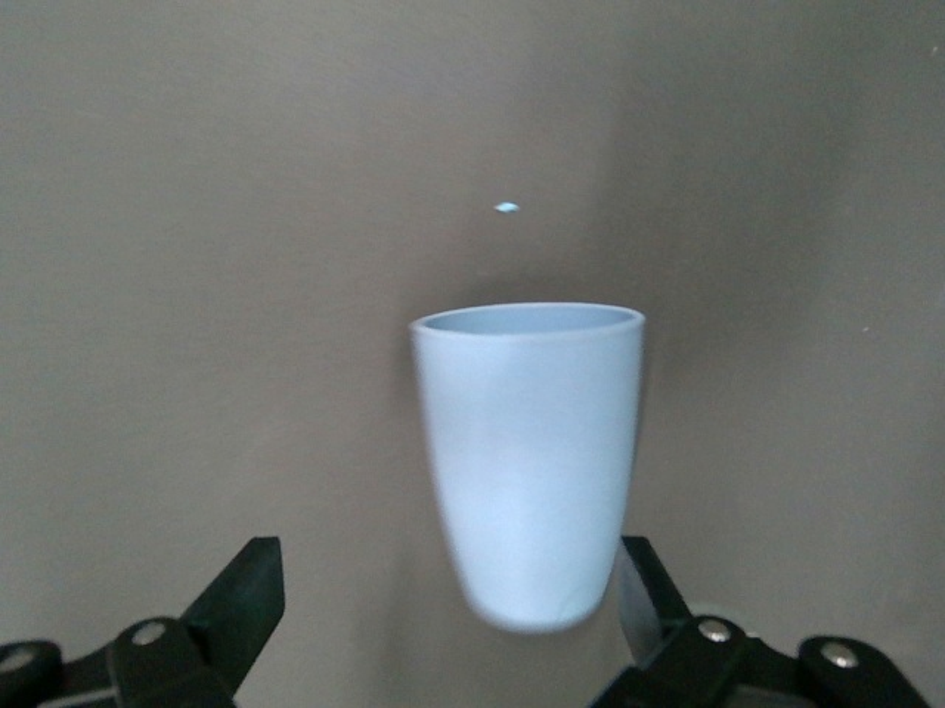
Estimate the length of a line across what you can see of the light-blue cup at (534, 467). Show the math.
Physical size: about 8.4 cm
Edge pixels: (431, 467), (631, 467)
Apparent size = 631 - 431 = 200 px
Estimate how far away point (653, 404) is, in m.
0.24
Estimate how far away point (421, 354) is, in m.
0.23
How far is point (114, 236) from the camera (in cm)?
22.2
